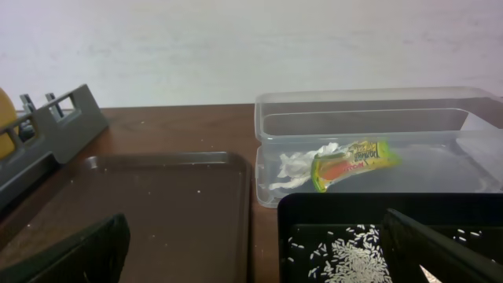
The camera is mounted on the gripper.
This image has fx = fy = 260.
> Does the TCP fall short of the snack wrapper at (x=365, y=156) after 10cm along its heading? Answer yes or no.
Yes
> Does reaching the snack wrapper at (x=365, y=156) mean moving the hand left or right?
right
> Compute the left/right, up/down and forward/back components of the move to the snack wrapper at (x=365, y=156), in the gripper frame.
14.1cm right, 7.6cm down and 20.3cm forward
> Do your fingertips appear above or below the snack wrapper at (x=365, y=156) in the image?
Below
